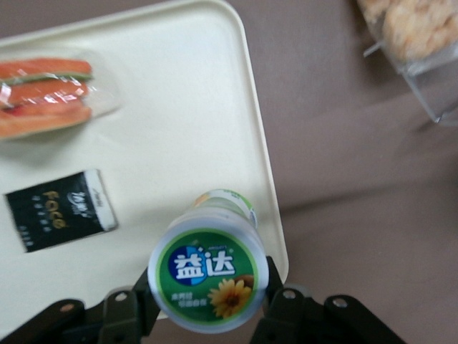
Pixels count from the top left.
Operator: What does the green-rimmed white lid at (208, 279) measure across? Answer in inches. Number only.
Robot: 2.2
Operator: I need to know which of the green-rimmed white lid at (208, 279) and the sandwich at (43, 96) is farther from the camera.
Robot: sandwich
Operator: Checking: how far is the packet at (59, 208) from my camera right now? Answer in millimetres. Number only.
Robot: 227
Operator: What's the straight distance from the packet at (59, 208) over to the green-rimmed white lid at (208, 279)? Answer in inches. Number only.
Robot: 6.7
